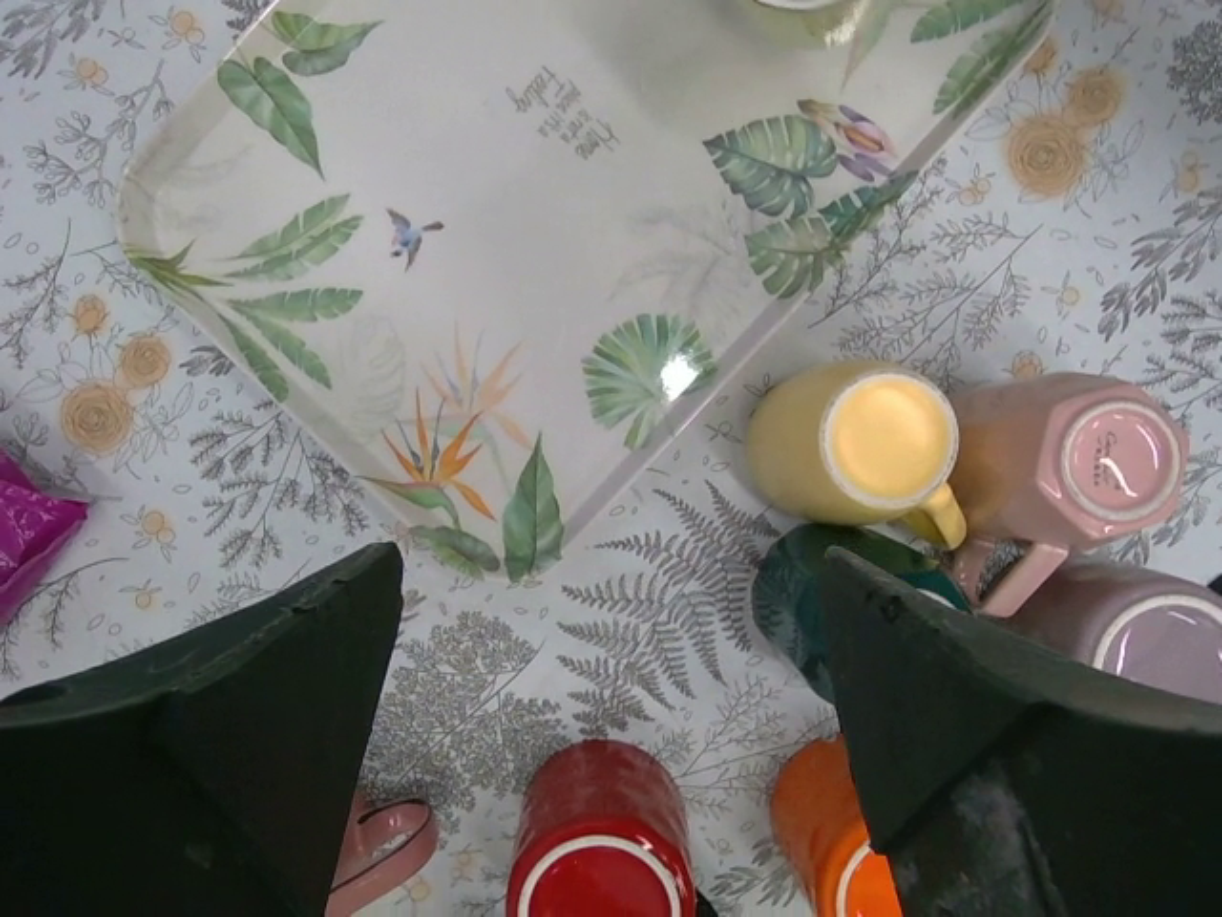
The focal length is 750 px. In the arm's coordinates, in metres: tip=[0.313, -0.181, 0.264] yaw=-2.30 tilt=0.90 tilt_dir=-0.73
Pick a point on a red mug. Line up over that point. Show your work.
Red mug: pixel (604, 822)
Spot straight below the gripper: (610, 519)
Gap right in the picture ≈ -0.002 m
Gap up in the picture ≈ -0.127 m
Picture right, in the arm's axes = (cos(yaw), sin(yaw)) = (cos(-2.30), sin(-2.30)) = (-0.666, -0.746)
Picture up, in the arm's axes = (-sin(yaw), cos(yaw)) = (0.746, -0.666)
Move = gap right × picture right + gap up × picture up = -0.002 × (-0.666, -0.746) + (-0.127) × (0.746, -0.666) = (-0.093, 0.086) m
Goal = tip + move = (0.313, -0.181) + (-0.093, 0.086) = (0.220, -0.095) m
Distance to move = √((-0.093)² + 0.086²) = 0.127 m
Already lined up (within 0.02 m)? 0.127 ≥ 0.02, so no
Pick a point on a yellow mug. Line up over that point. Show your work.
Yellow mug: pixel (850, 440)
Spot straight below the gripper: (610, 519)
Gap right in the picture ≈ 0.095 m
Gap up in the picture ≈ 0.036 m
Picture right, in the arm's axes = (cos(yaw), sin(yaw)) = (cos(-2.30), sin(-2.30)) = (-0.666, -0.746)
Picture up, in the arm's axes = (-sin(yaw), cos(yaw)) = (0.746, -0.666)
Move = gap right × picture right + gap up × picture up = 0.095 × (-0.666, -0.746) + 0.036 × (0.746, -0.666) = (-0.036, -0.095) m
Goal = tip + move = (0.313, -0.181) + (-0.036, -0.095) = (0.277, -0.276) m
Distance to move = √((-0.036)² + (-0.095)²) = 0.102 m
Already lined up (within 0.02 m)? 0.102 ≥ 0.02, so no
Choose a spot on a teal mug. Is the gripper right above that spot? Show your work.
Teal mug: pixel (787, 612)
Spot straight below the gripper: (610, 519)
Gap right in the picture ≈ 0.080 m
Gap up in the picture ≈ -0.038 m
Picture right, in the arm's axes = (cos(yaw), sin(yaw)) = (cos(-2.30), sin(-2.30)) = (-0.666, -0.746)
Picture up, in the arm's axes = (-sin(yaw), cos(yaw)) = (0.746, -0.666)
Move = gap right × picture right + gap up × picture up = 0.080 × (-0.666, -0.746) + (-0.038) × (0.746, -0.666) = (-0.082, -0.034) m
Goal = tip + move = (0.313, -0.181) + (-0.082, -0.034) = (0.231, -0.215) m
Distance to move = √((-0.082)² + (-0.034)²) = 0.089 m
Lined up (within 0.02 m)? 0.089 ≥ 0.02, so no
